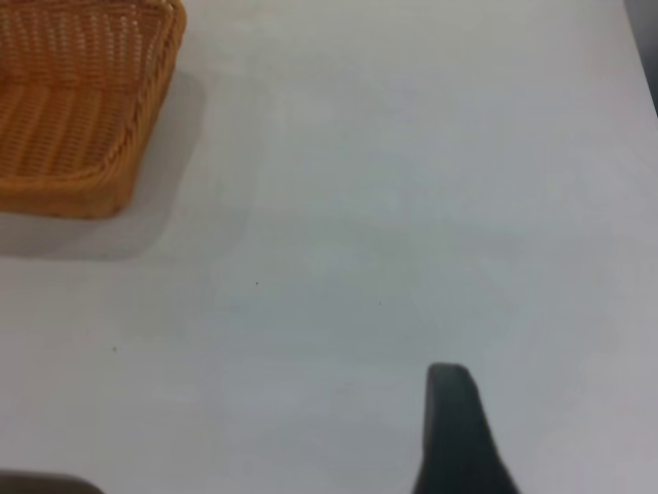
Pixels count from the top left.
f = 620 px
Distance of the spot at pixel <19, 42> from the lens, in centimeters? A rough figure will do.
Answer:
53 centimeters
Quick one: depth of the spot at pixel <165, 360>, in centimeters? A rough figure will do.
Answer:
44 centimeters
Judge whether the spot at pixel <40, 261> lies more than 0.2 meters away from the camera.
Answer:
yes
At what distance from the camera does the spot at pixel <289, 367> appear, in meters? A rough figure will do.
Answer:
0.44 meters
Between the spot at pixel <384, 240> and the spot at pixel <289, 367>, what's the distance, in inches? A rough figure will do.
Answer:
5 inches
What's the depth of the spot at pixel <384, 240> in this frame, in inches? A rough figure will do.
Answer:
20 inches
